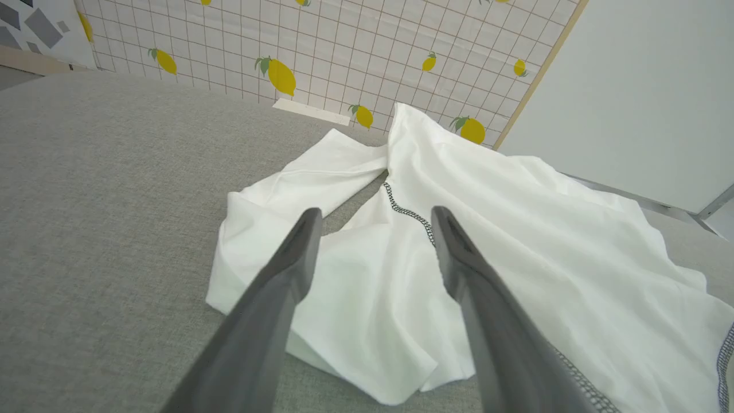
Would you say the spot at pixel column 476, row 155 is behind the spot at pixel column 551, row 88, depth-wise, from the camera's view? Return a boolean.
false
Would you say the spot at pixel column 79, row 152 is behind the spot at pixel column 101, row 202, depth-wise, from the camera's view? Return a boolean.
true
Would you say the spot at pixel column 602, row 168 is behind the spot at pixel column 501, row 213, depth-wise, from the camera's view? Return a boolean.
true
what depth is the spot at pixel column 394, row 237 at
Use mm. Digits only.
197
